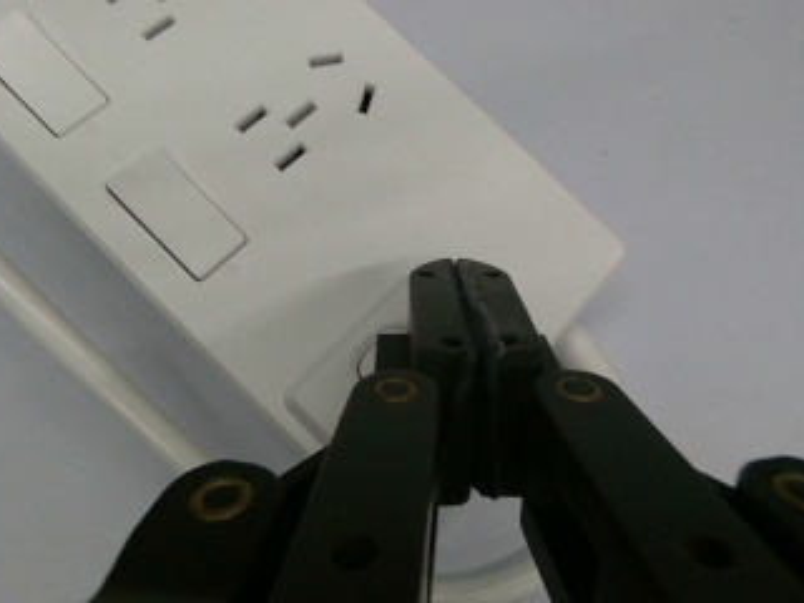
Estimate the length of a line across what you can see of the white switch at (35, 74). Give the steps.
Actual size ~ 1.4 cm
Edge pixels: (15, 95), (59, 51)
Size in the image = sqrt((59 - 15)**2 + (95 - 51)**2) = 62 px
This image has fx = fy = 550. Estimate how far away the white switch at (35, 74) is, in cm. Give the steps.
Distance = focal length * actual size / size in the image = 550 * 1.4 / 62 = 12.4 cm
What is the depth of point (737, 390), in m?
0.152
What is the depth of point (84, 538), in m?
0.120
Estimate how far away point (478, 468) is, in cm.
8.3
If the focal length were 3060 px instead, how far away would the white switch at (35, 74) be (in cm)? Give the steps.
Distance = focal length * actual size / size in the image = 3060 * 1.4 / 62 = 69.1 cm
